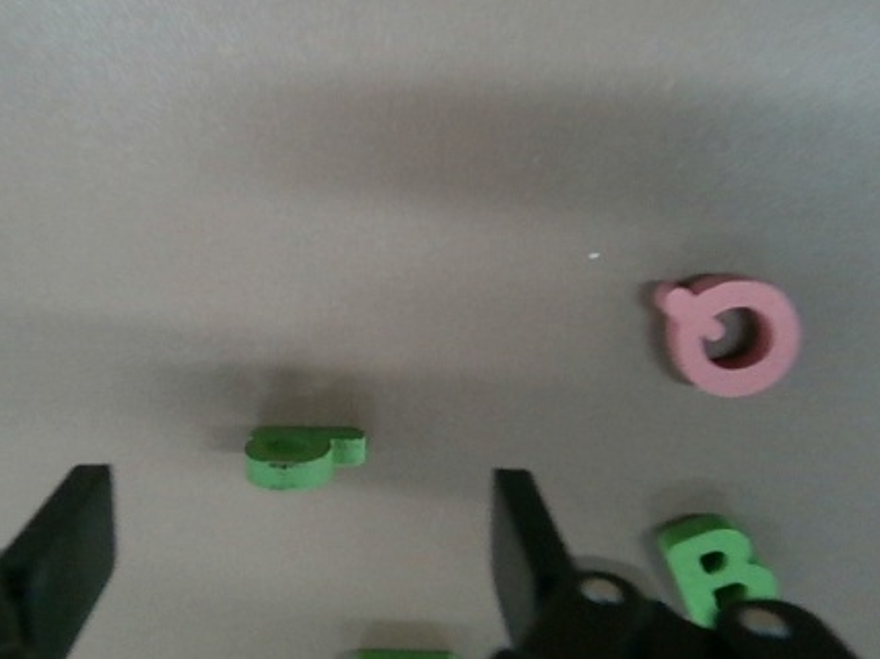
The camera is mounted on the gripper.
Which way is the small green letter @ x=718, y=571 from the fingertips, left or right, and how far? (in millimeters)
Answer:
Roughly 115 millimeters right for the small green letter @ x=718, y=571.
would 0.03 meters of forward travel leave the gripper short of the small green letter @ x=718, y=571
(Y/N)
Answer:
Y
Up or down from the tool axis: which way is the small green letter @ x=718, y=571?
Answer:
To aim directly at the small green letter @ x=718, y=571, the end effector must shift, in its own frame, down.
